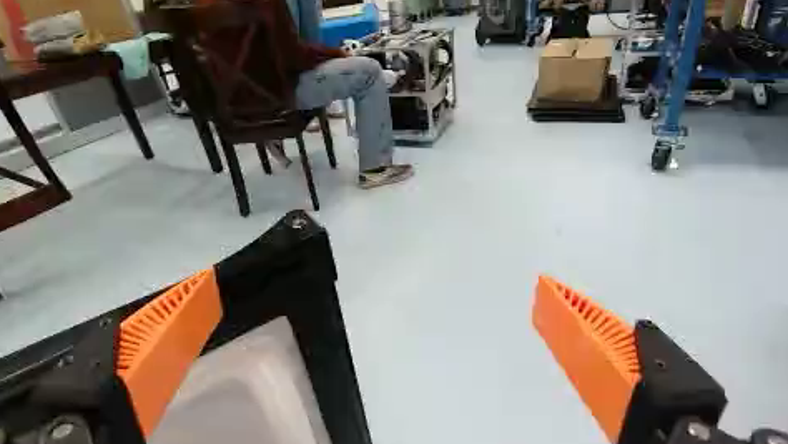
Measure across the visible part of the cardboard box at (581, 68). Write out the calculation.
Physical size ≈ 38.5 cm
Endpoints: (540, 65), (607, 71)
Apparent size = √((607 - 540)² + (71 - 65)²) = 67 px
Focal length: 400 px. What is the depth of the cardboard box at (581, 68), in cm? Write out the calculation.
Distance from the camera = focal length × physical size / apparent size = 400 × 38.5 / 67 = 229.9 cm
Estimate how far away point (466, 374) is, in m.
1.000
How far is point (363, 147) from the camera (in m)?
1.920
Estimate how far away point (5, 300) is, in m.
1.508
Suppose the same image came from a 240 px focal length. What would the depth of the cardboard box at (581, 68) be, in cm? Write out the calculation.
Distance from the camera = focal length × physical size / apparent size = 240 × 38.5 / 67 = 137.9 cm
